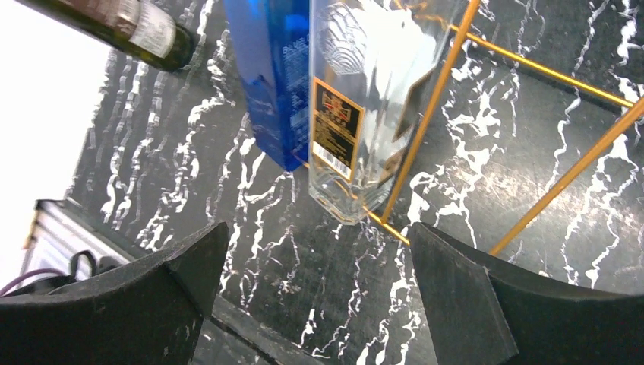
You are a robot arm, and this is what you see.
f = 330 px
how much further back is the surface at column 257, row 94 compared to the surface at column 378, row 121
7 cm.
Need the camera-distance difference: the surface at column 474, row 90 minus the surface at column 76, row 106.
-29 cm.
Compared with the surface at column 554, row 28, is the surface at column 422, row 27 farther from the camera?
Nope.
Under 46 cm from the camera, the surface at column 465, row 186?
Yep.
